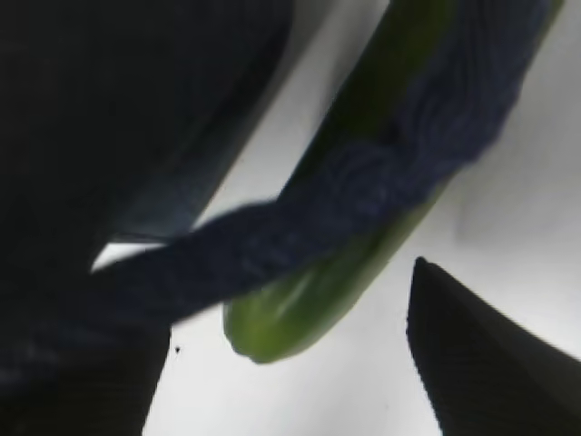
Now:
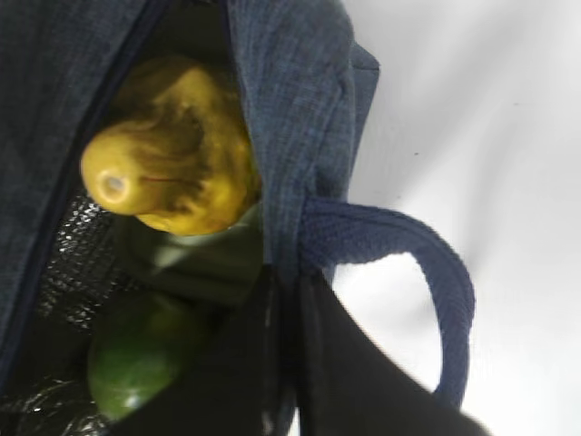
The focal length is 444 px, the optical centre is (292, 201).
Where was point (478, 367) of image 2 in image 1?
out of view
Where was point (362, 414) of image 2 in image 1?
on the gripper
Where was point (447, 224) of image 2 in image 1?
out of view
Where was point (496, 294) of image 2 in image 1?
out of view
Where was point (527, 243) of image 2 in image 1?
out of view
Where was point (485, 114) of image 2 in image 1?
out of view
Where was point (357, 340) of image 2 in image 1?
on the gripper
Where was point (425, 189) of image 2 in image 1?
out of view
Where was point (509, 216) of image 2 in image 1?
out of view
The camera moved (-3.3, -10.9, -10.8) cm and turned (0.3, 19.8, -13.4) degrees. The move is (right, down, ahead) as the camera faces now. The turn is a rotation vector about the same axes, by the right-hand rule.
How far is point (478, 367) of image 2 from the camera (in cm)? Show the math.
In image 1: out of view, so can't triangulate
Estimated depth ≈ 26.4 cm
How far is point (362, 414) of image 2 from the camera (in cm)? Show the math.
In image 1: it moves with the camera, so can't triangulate
Estimated depth ≈ 5.9 cm
